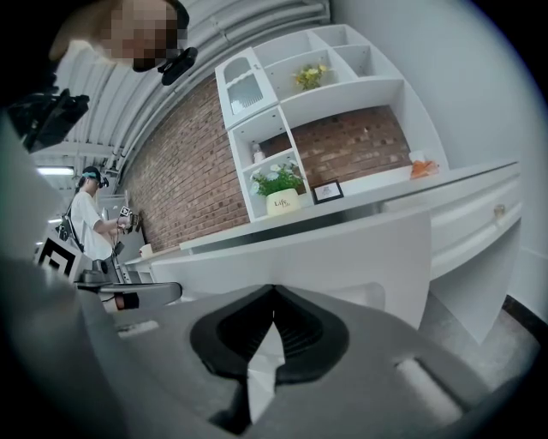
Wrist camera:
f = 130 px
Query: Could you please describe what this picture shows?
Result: A fisheye view from a gripper shows a white desk with shelves against a brick-patterned wall, with decorative plants on the shelves and people wearing head-mounted gear to the left.
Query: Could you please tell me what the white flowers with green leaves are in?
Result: They are in a pale, cream-coloured pot.
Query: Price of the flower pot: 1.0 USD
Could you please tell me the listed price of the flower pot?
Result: 1.0 USD
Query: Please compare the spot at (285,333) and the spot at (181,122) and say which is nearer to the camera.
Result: Pretty sure it's the spot at (285,333).
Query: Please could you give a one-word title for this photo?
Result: Workspace
